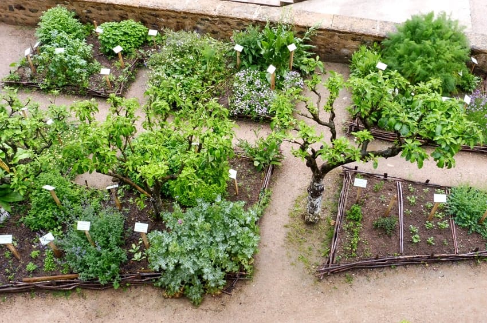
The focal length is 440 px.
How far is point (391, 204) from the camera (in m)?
6.61
